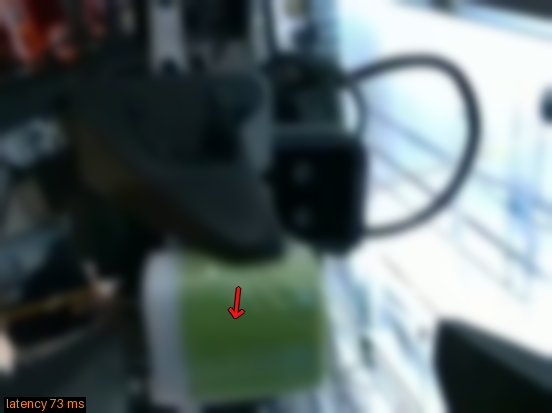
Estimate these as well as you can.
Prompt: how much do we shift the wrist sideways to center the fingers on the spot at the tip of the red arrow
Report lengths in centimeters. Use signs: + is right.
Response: -0.9

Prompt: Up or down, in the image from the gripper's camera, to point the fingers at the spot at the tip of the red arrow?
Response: up

